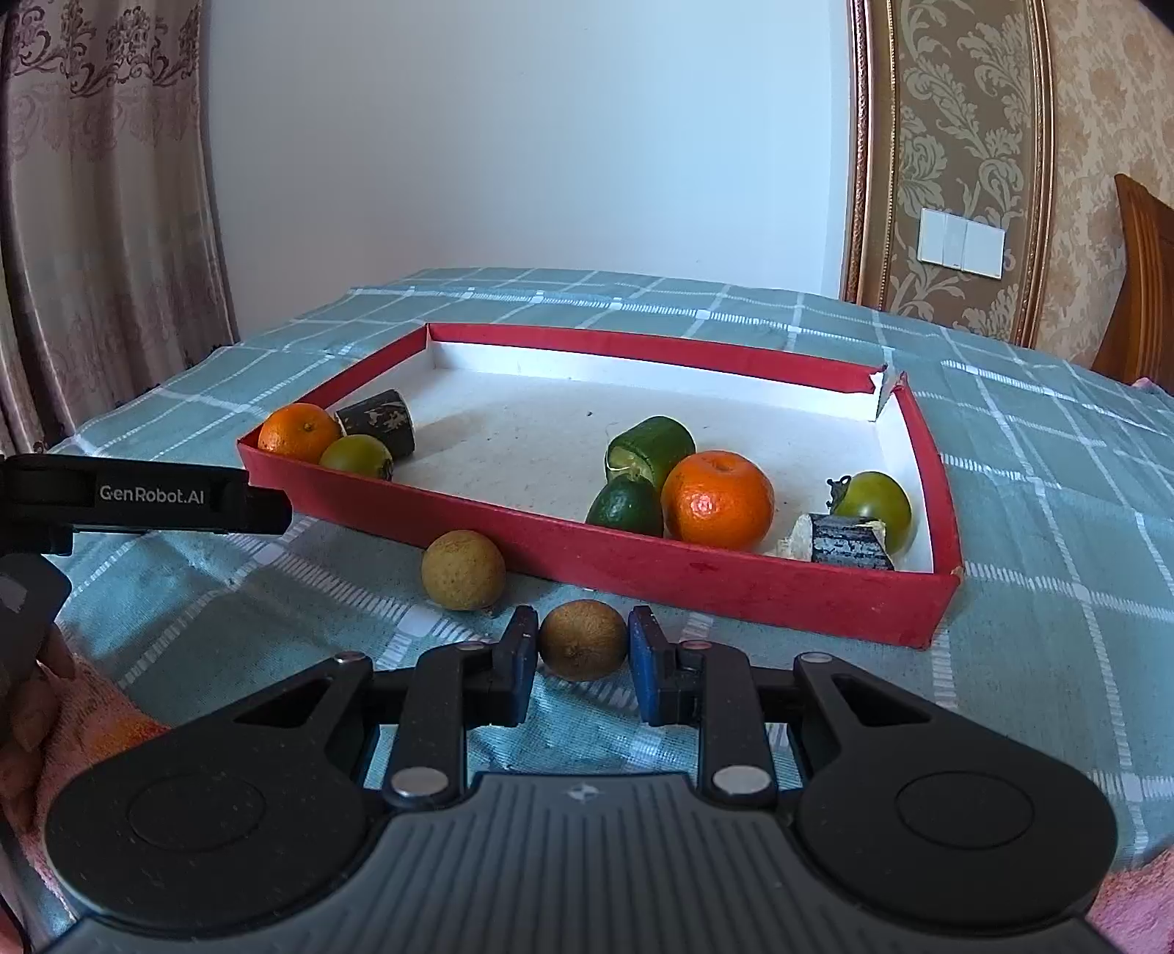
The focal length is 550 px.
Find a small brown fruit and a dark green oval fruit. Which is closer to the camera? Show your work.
Small brown fruit: pixel (584, 637), depth ≈ 12.6 cm
Dark green oval fruit: pixel (626, 507), depth ≈ 18.6 cm
Comparison: 12.6 < 18.6
Closer: small brown fruit
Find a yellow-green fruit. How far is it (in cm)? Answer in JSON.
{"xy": [358, 456], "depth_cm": 22.2}
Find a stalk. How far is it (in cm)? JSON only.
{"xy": [847, 542], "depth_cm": 16.2}
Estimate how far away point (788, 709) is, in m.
0.084
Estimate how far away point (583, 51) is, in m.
0.681
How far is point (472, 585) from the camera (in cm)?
17.6
